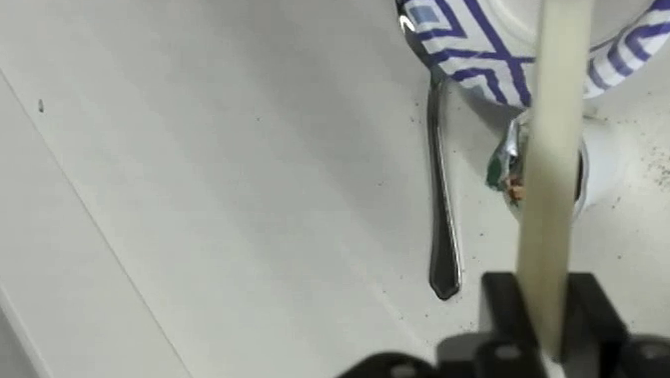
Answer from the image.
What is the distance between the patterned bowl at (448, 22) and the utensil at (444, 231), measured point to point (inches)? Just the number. 4.7
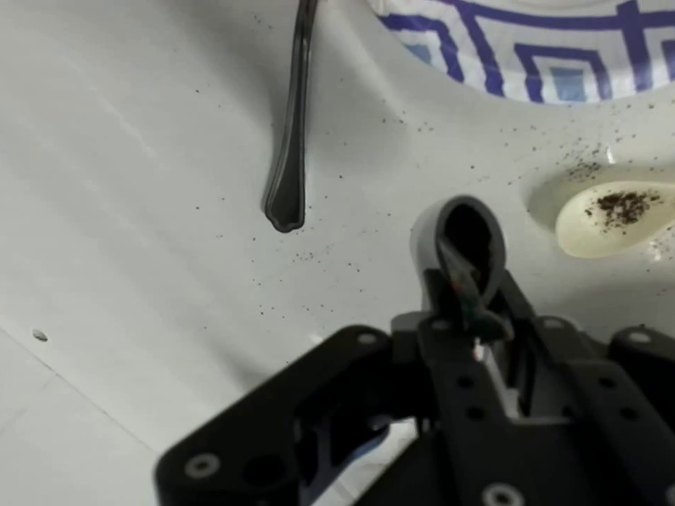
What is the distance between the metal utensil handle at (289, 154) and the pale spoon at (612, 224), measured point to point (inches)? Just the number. 5.9
